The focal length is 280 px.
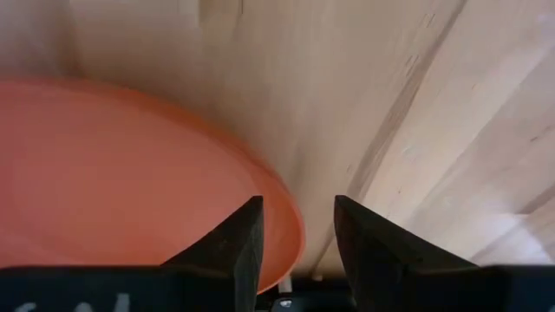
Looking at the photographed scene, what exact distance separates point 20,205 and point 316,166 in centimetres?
17.7

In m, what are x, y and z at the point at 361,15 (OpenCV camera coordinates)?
(0.033, -0.056, 0.109)

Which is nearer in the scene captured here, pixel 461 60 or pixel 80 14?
pixel 80 14

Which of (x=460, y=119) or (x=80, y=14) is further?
(x=460, y=119)

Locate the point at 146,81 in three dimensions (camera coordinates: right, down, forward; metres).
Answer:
(-0.058, -0.034, 0.125)

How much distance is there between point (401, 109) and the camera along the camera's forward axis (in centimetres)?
14.7

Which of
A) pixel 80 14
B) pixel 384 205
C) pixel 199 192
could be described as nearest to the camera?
pixel 80 14

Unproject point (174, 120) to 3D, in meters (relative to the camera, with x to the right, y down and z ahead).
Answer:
(-0.047, -0.017, 0.130)

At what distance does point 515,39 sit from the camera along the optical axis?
11.9 cm

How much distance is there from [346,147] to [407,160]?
0.040 metres

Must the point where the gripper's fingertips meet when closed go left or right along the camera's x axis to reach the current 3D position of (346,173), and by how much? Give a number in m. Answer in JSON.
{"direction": "right", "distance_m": 0.034}

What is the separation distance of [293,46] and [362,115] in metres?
0.055

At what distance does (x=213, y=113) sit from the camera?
14.0 centimetres

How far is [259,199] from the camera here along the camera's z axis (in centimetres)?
10.1

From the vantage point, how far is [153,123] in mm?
132

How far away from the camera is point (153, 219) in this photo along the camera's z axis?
18.3 cm

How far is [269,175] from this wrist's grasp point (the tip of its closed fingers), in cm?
4.8

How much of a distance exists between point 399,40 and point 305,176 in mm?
92

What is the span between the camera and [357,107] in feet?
0.473

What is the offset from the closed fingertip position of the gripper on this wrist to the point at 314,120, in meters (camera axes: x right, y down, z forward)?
(0.010, -0.039, 0.040)

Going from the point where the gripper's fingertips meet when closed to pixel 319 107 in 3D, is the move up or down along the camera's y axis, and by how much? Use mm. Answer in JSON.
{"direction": "up", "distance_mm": 44}

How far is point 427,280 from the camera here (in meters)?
0.052

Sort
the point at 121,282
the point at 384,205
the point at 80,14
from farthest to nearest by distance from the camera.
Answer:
the point at 384,205
the point at 80,14
the point at 121,282

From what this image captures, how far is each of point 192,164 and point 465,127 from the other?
5.94 inches

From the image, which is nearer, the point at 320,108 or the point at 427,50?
the point at 427,50

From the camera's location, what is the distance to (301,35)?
0.114 m
